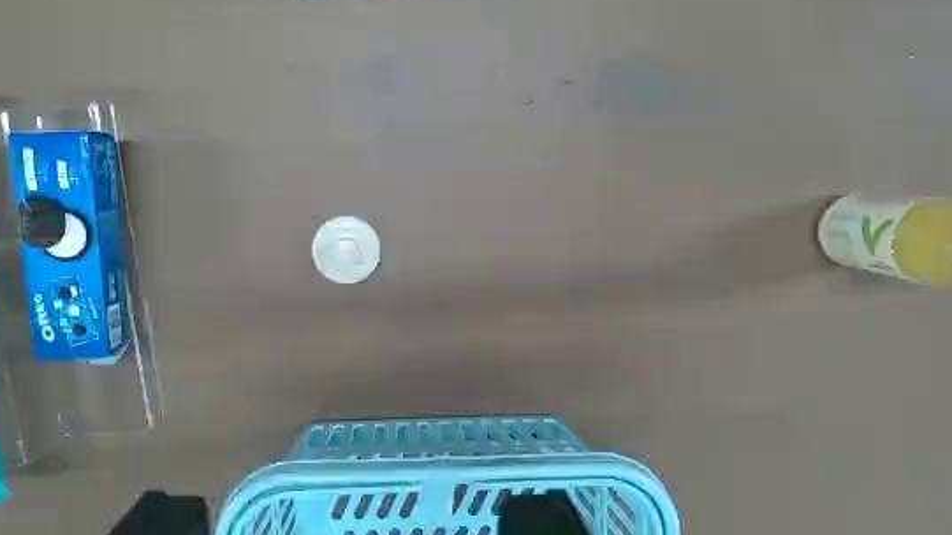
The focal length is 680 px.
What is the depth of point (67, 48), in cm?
57.0
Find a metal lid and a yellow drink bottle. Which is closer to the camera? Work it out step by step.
Metal lid: pixel (345, 252), depth: about 60.5 cm
Yellow drink bottle: pixel (887, 238), depth: about 51.5 cm
Compare the depths: 51.5 < 60.5
Closer: yellow drink bottle
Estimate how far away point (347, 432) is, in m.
0.597
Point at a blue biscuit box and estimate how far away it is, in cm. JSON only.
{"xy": [67, 270], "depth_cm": 52.0}
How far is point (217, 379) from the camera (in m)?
0.625
